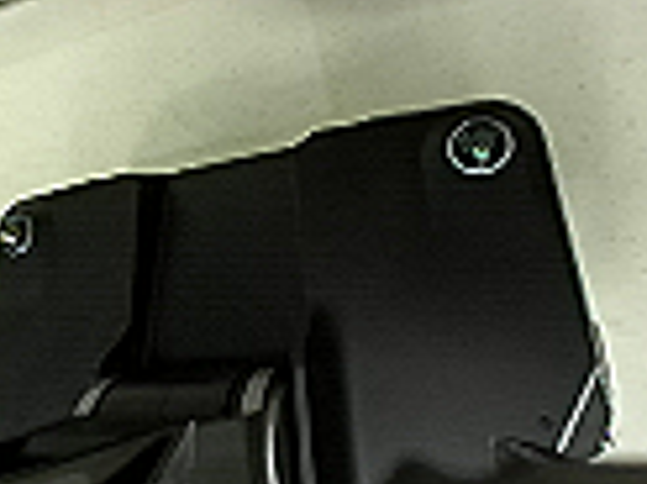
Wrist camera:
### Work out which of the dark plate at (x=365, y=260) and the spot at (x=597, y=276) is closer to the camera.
That's the dark plate at (x=365, y=260).

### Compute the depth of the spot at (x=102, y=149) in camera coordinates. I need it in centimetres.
The spot at (x=102, y=149) sits about 89.2 centimetres away.

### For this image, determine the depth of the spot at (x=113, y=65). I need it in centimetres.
Close to 92.1 centimetres.

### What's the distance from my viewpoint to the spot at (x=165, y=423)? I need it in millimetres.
It's 354 millimetres away.

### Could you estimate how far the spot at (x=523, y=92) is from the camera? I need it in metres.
I'd estimate 0.728 metres.

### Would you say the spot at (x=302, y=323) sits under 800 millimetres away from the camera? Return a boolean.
True

